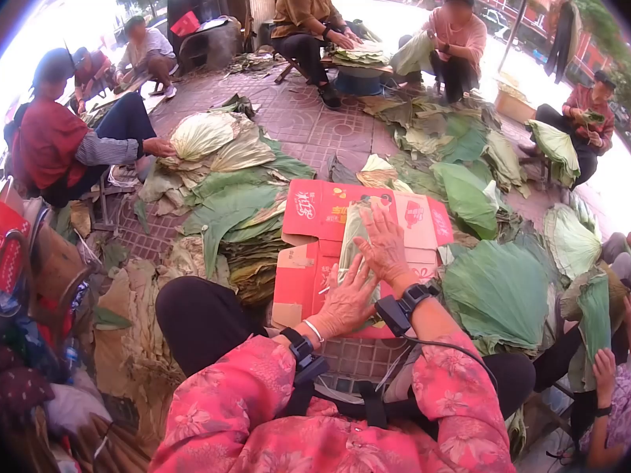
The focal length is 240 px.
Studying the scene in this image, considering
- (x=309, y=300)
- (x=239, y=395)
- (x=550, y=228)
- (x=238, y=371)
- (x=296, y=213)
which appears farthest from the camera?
(x=550, y=228)

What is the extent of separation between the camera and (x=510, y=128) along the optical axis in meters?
1.289

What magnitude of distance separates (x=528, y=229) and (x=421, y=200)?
703 mm

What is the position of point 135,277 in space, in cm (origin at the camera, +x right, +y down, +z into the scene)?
(-64.2, 14.0, 67.7)

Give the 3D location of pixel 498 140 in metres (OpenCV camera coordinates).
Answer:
(1.033, -0.561, 1.001)

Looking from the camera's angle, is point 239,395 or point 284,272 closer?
point 239,395

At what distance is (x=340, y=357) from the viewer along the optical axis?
0.654m

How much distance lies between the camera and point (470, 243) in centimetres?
69.7

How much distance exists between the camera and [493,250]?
1.833 feet

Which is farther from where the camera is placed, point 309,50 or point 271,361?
point 309,50

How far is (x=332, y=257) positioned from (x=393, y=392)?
0.430 m

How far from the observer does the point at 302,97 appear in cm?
129.3

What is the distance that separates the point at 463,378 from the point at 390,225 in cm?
31.8

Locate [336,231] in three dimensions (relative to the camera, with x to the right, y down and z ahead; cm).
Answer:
(4.9, -1.3, 56.1)

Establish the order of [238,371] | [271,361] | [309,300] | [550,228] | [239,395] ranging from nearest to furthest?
[239,395], [238,371], [271,361], [309,300], [550,228]

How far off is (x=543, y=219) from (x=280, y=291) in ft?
4.631

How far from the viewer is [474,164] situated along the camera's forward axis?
0.979 m

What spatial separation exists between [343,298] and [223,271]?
1.274ft

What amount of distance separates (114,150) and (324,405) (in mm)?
1026

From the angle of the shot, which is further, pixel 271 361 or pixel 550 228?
pixel 550 228

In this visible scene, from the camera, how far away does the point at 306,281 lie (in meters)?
0.518

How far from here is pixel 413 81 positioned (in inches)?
52.14

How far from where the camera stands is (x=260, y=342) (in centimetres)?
33.9
